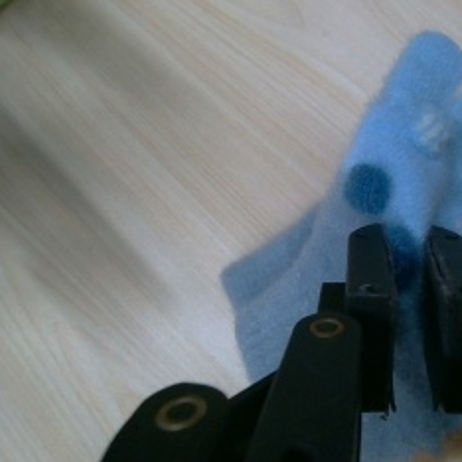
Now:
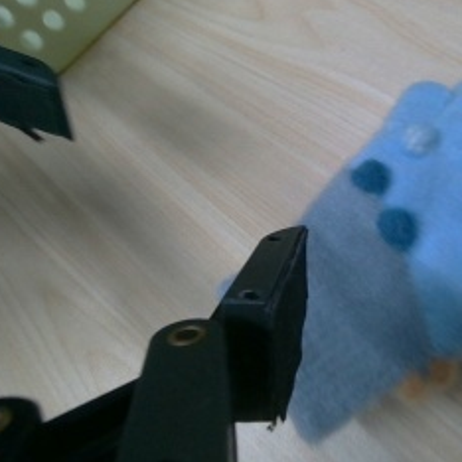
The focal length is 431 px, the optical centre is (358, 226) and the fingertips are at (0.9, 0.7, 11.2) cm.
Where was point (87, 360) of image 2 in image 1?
[54, 330]
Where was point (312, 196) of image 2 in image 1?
[291, 195]
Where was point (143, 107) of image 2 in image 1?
[106, 65]
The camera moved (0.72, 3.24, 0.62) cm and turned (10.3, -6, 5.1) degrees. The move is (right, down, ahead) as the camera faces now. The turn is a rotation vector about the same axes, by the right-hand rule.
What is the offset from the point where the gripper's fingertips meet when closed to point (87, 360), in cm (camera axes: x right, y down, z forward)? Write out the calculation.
Match in image 1: (54, 330)
Lens distortion: small
Without the rotation = (54, 330) rotated by (-10.3, 6, -5.1) degrees = (114, 432)
Shift in y = 432 - 360 = 72 px
Pixels from centre = 432 - 226 = 206 px
Depth = (focal length · move down - pixels from centre · move ahead) / shift = (431 · 3.24 - 206 · 0.62) / 72 = (1396.44 - 127.72) / 72 = 1268.72 / 72 = 17.6 cm
Right of the camera = (x - centre x) · depth / focal length = (87 - 358) · 17.6 / 431 = -11.1 cm
Down from the camera = (y - centre y) · depth / focal length = (360 - 226) · 17.6 / 431 = 5.5 cm
Offset = (right, down, depth) - fingertips = (-11.1, 5.5, 17.6) - (0.9, 0.7, 11.2) = (-12.0, 4.8, 6.4) cm
Is that point where the fingertips would close? no
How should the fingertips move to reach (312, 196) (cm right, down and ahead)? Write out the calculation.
Match in image 1: (291, 195)
Lens distortion: small
Without the rotation = (291, 195) rotated by (-10.3, 6, -5.1) degrees = (338, 277)
Shift in y = 277 - 196 = 81 px
Pixels from centre = 277 - 226 = 51 px
Depth = (focal length · move down - pixels from centre · move ahead) / shift = (431 · 3.24 - 51 · 0.62) / 81 = (1396.44 - 31.62) / 81 = 1364.82 / 81 = 16.8 cm
Right of the camera = (x - centre x) · depth / focal length = (312 - 358) · 16.8 / 431 = -1.8 cm
Down from the camera = (y - centre y) · depth / focal length = (196 - 226) · 16.8 / 431 = -1.2 cm
Offset = (right, down, depth) - fingertips = (-1.8, -1.2, 16.8) - (0.9, 0.7, 11.2) = (-2.7, -1.9, 5.6) cm
Is that point where the fingertips would close? no
